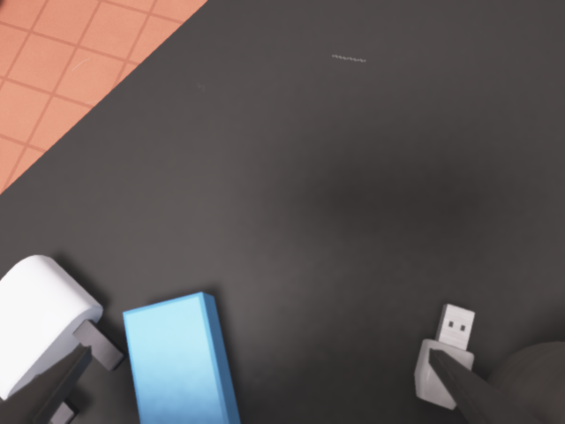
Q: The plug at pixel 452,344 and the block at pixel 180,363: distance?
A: Approx. 8.0 cm.
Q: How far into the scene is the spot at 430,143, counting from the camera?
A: Approx. 16.7 cm.
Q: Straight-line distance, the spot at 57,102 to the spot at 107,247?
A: Approx. 6.3 cm.
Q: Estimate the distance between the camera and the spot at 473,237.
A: Approx. 15.8 cm.
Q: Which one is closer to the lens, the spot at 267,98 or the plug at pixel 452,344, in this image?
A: The plug at pixel 452,344.
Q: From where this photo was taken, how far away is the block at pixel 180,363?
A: Approx. 13.3 cm.
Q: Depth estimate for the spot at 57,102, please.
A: Approx. 18.0 cm.
